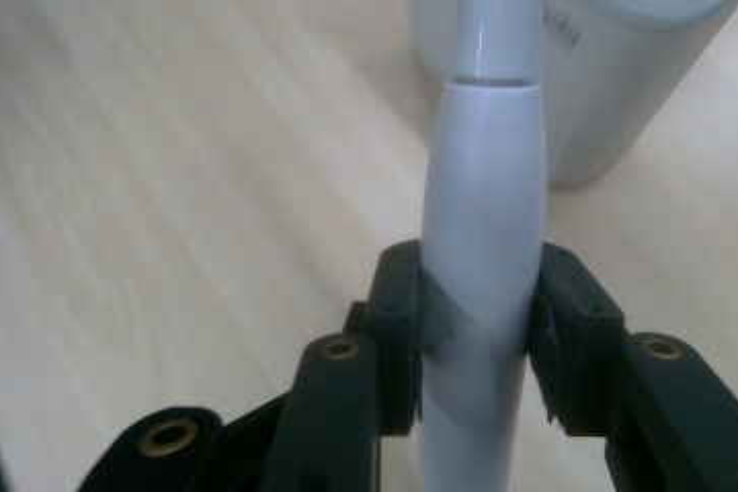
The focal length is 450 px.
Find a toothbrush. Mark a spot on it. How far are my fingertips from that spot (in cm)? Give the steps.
Where the fingertips would meet: pixel (466, 280), depth: about 11.2 cm
Toothbrush: pixel (482, 236), depth: about 8.2 cm
Forward = object depth - fingertip depth = 8.2 - 11.2 = -3.0 cm
Right of the fingertips: about 0.1 cm
Down from the fingertips: about -1.0 cm
Distance = sqrt(forward^2 + right^2 + down^2) = sqrt((-3.0)^2 + 0.1^2 + (-1.0)^2) = 3.2 cm
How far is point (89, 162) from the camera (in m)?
0.25
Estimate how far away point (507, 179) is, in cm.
7.9
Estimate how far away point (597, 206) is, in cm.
24.1
